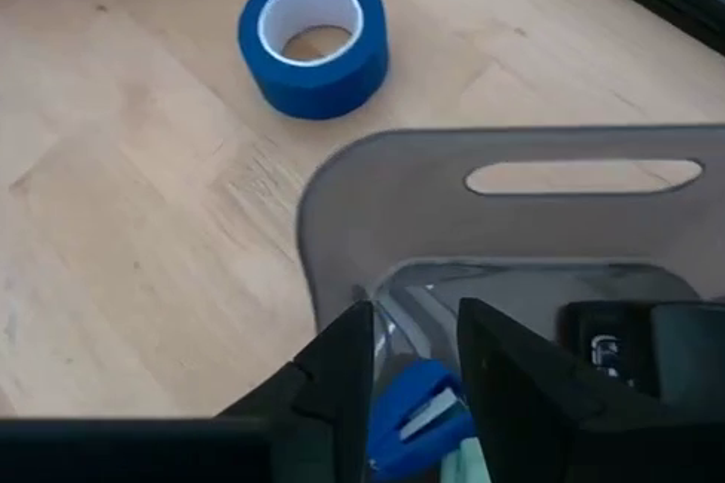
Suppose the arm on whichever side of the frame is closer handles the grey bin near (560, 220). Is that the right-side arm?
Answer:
yes
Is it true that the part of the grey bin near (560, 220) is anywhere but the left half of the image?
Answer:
yes
